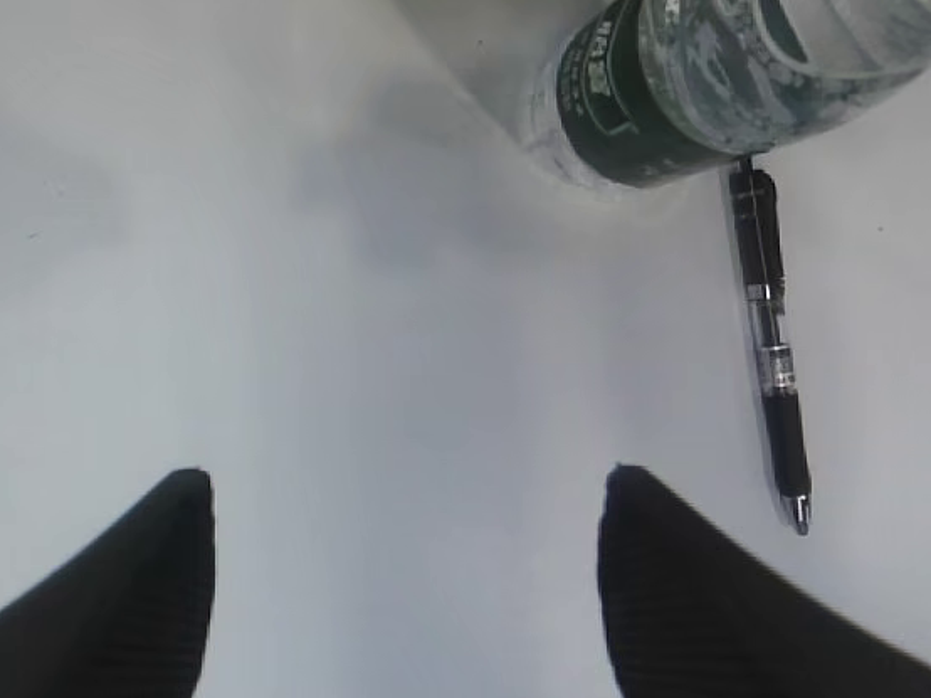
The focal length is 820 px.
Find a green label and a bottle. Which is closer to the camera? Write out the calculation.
Green label: at (615, 125), depth ≈ 24.2 cm
Bottle: at (757, 41), depth ≈ 18.4 cm
Compare the depths: 18.4 < 24.2
Closer: bottle
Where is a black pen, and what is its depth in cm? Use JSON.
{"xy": [753, 192], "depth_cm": 30.7}
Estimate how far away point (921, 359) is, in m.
0.331
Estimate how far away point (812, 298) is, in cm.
32.0
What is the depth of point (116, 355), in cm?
26.3
